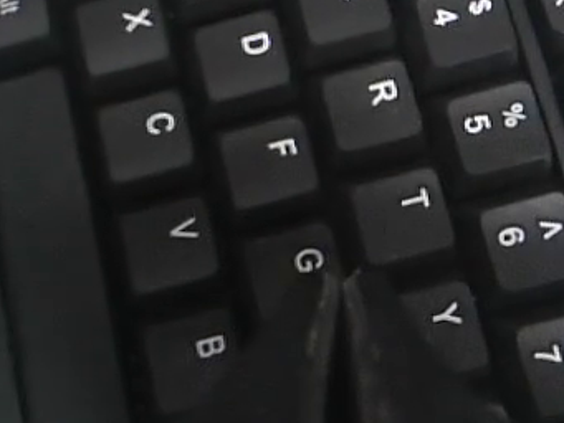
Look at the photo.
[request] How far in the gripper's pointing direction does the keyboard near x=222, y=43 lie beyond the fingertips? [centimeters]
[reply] 3.6cm
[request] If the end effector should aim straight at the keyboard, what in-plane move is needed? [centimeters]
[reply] 1.9cm to the left, 4.2cm up
